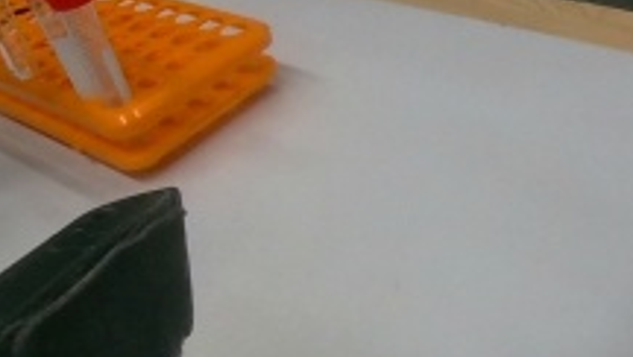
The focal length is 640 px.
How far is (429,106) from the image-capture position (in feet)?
1.305

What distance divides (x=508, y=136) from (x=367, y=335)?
15.3 centimetres

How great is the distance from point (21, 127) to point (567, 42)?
379 millimetres

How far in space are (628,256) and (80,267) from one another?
267mm

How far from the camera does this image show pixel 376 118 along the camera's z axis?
400 mm

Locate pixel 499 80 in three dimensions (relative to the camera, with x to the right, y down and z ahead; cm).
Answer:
(12.0, -6.5, 40.5)

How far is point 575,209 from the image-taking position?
30.5 centimetres

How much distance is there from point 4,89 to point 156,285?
0.404 metres

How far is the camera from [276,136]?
1.331ft

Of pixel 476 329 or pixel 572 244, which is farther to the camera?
pixel 572 244

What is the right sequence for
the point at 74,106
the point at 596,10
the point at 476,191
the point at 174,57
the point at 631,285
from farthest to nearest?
the point at 596,10 → the point at 174,57 → the point at 74,106 → the point at 476,191 → the point at 631,285

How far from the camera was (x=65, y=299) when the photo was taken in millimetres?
66

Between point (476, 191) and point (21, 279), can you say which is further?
point (476, 191)

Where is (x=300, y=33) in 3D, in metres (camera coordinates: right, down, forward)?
(-0.010, -0.113, 0.505)

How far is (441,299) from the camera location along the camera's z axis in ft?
0.927

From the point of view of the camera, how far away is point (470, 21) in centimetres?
47.1

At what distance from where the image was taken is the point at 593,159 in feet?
1.084

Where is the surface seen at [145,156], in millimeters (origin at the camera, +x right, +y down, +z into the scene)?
(-94, -12, 383)

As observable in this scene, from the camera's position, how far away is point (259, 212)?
0.354 m

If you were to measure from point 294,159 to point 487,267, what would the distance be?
14.2 cm

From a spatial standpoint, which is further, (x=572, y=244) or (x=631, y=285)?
(x=572, y=244)

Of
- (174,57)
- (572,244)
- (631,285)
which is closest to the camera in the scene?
(631,285)

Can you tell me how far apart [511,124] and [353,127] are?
0.319ft
